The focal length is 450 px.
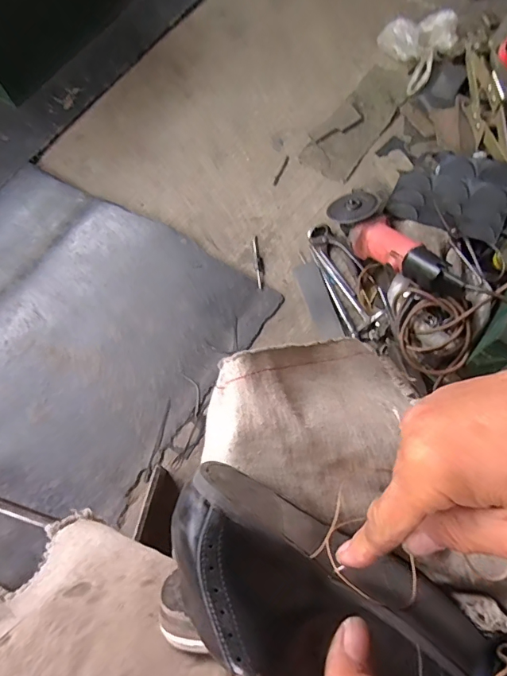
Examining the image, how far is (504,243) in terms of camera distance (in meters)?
0.726

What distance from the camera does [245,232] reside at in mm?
849

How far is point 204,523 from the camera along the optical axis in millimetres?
230

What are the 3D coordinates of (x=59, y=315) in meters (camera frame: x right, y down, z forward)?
(-0.343, -0.040, 0.792)

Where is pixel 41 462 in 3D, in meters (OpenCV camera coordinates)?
(-0.332, 0.195, 0.702)

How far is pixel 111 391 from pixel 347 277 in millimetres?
456

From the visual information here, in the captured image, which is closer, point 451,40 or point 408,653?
point 408,653

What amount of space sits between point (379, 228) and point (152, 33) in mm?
682

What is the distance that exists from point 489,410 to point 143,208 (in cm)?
79.9

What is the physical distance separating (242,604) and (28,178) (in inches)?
35.79

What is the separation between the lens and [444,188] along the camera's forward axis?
2.505 feet

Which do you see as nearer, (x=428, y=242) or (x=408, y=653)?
(x=408, y=653)

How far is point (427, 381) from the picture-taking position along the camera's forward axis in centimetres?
71.8

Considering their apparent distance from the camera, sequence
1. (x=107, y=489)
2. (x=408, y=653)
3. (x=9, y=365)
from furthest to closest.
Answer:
(x=9, y=365) → (x=107, y=489) → (x=408, y=653)

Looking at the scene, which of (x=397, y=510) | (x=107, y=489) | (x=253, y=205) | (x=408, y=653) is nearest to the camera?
(x=397, y=510)

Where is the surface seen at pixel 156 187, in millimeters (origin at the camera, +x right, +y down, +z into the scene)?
(-191, -295, 880)

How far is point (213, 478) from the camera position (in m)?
0.248

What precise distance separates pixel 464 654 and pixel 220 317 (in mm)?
608

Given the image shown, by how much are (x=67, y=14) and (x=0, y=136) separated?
0.986 ft

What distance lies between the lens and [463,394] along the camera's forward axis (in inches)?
8.27

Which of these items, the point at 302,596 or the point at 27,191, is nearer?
the point at 302,596

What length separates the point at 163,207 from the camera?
867mm

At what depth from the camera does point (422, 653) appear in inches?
8.80
